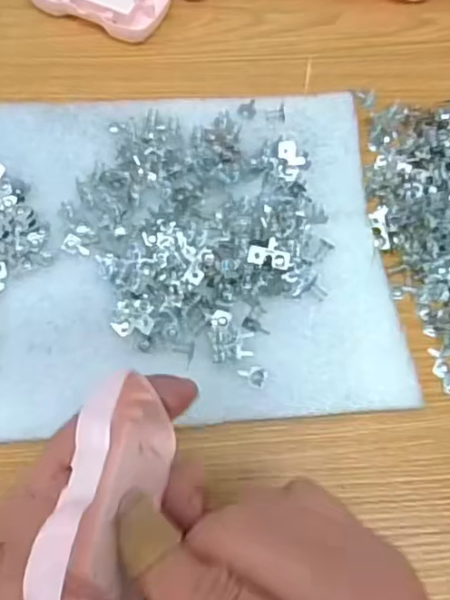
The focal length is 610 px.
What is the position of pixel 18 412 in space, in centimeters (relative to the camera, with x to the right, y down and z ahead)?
(-9.6, 5.2, 28.4)

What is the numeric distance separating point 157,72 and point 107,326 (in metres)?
0.172

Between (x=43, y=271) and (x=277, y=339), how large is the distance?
12.4 centimetres

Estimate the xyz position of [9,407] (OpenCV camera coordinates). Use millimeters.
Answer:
(-100, 50, 284)

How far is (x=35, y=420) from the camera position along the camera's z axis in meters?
0.284

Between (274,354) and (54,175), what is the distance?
152 mm

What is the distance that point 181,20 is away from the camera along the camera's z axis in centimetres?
38.7

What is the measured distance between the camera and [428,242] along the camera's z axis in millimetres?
334

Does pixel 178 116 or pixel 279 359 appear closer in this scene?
pixel 279 359

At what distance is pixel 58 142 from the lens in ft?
1.097

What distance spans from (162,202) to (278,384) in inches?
4.36

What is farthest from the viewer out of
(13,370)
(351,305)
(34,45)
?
(34,45)

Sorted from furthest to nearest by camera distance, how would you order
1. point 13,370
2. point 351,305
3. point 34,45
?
point 34,45 > point 351,305 > point 13,370

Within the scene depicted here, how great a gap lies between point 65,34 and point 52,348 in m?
0.206

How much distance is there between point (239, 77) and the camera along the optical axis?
37.8 cm

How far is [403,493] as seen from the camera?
302 mm

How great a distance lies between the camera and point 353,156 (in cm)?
35.3

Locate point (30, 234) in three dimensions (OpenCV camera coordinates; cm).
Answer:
(-10.1, -3.4, 31.2)

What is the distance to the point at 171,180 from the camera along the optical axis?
1.082 feet

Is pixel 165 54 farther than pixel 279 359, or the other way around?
pixel 165 54

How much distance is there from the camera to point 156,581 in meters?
0.196

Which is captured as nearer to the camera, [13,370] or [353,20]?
[13,370]

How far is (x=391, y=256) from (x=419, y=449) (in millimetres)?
100
